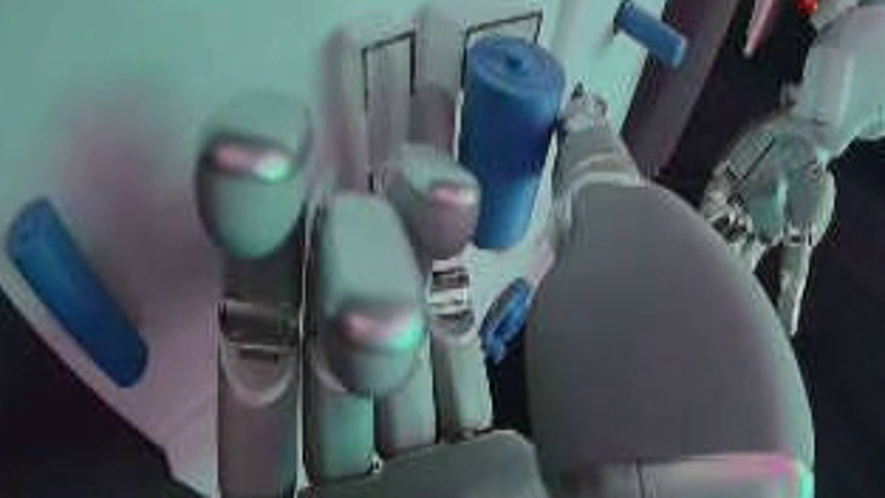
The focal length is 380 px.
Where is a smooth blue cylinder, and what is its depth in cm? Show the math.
Pixel: (668, 46)
Edges: (619, 10), (683, 57)
Size in pixels = sqrt((683 - 619)^2 + (57 - 10)^2) = 79 px
Actual size ≈ 4.3 cm
Depth = focal length * actual size / size in pixels = 380 * 4.3 / 79 = 20.7 cm
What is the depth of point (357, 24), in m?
0.106
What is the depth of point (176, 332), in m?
0.100
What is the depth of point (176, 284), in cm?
9.4
